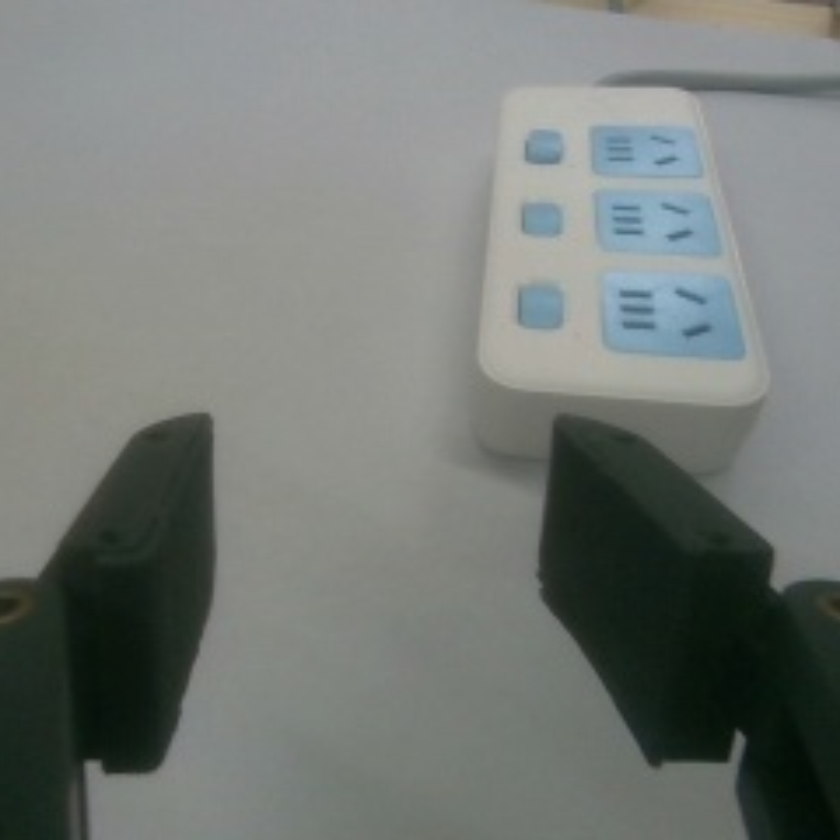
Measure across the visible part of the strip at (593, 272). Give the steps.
True size: about 7.2 cm
Endpoints: (483, 262), (748, 287)
Size in the image = sqrt((748 - 483)^2 + (287 - 262)^2) = 266 px
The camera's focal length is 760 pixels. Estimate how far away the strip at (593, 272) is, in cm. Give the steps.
Distance from the camera = focal length * true size / size in the image = 760 * 7.2 / 266 = 20.6 cm
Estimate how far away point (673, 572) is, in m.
0.071
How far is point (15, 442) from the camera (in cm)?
23.0
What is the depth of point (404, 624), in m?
0.180
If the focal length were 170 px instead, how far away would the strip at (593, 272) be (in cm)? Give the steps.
Distance from the camera = focal length * true size / size in the image = 170 * 7.2 / 266 = 4.6 cm
